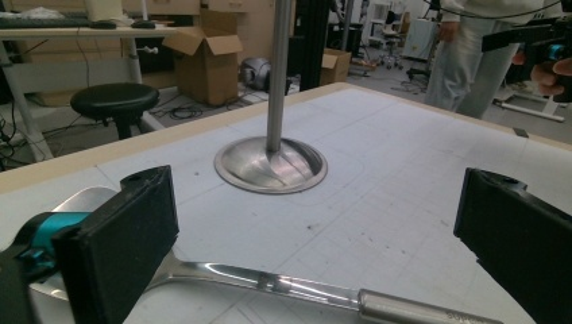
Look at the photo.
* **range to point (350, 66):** 397.0 cm
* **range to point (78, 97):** 108.9 cm
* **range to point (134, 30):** 134.4 cm
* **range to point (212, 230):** 27.4 cm
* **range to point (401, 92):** 322.5 cm
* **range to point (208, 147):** 41.2 cm
